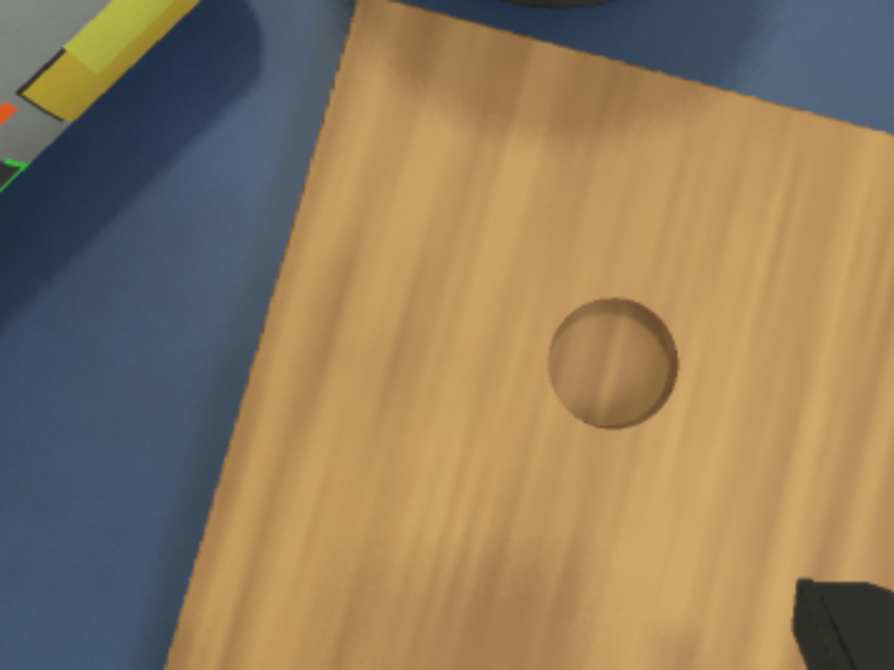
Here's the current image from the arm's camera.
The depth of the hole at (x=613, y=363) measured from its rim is 0.3 inches.
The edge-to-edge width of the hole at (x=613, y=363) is 0.8 inches.
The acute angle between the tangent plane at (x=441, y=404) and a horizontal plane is 0 deg.
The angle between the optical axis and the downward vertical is 2 deg.
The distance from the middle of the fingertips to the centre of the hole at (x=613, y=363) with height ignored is 1.4 inches.
